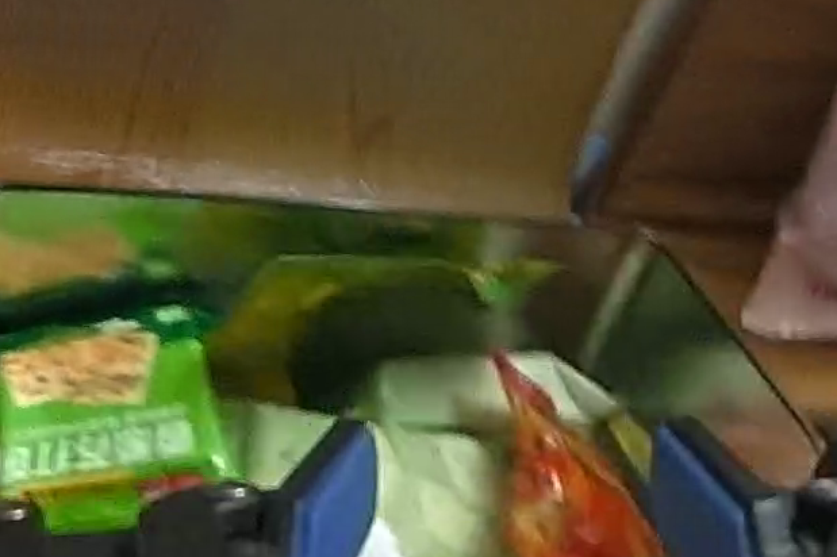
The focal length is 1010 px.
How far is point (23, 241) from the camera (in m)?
0.232
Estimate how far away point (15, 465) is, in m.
0.206
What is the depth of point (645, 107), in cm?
47.5
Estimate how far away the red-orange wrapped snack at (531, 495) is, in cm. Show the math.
Physical span ~ 3.3 cm
Opposite edges: (499, 523), (593, 446)
Span in pixels = sqrt((593 - 499)**2 + (523 - 446)**2) = 122 px
Distance from the camera = focal length * physical span / span in pixels = 1010 * 3.3 / 122 = 27.3 cm
